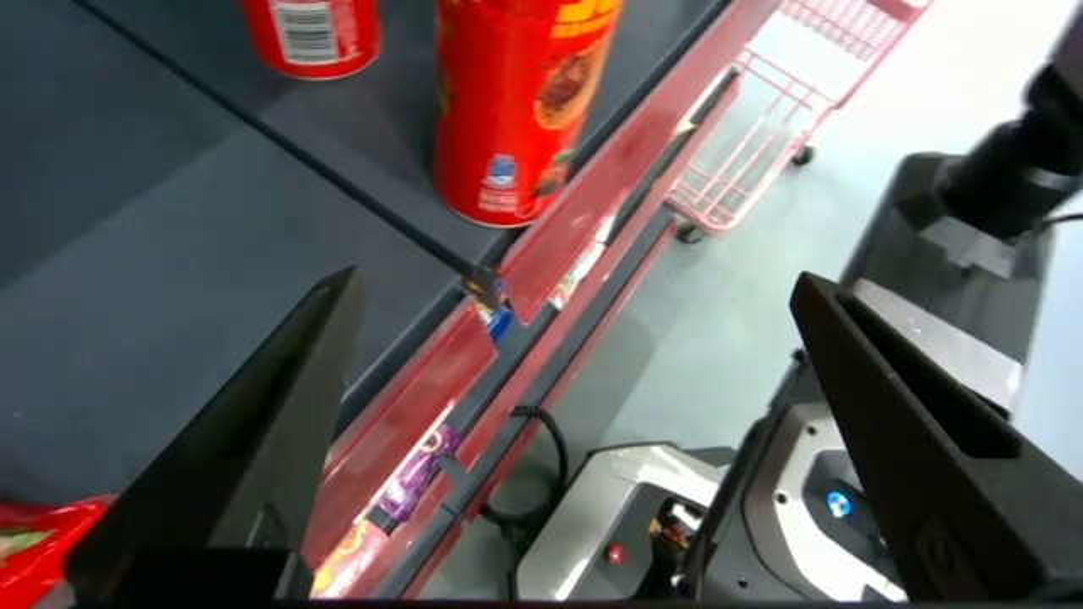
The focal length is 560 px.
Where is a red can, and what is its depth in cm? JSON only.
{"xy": [313, 34], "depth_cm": 26.6}
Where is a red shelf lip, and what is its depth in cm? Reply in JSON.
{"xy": [538, 259], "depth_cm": 28.3}
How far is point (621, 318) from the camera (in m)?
1.330
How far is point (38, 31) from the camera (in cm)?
27.0
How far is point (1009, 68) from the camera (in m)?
2.002
